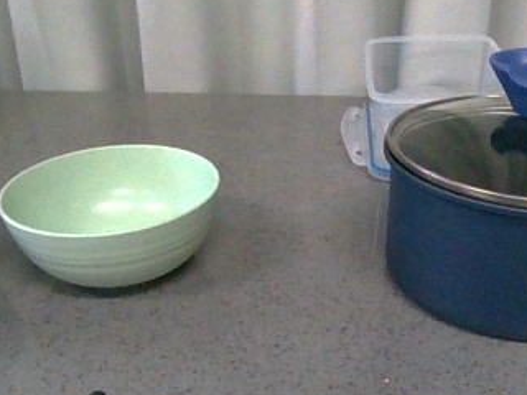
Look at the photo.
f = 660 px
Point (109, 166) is 1.7 inches above the work surface.
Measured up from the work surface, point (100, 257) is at 1.5 inches.
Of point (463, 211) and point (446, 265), point (463, 211) is higher.
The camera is 8.7 inches above the work surface.
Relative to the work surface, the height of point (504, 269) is 1.9 inches.
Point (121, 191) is 1.0 inches above the work surface.
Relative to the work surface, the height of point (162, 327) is 0.0 inches.
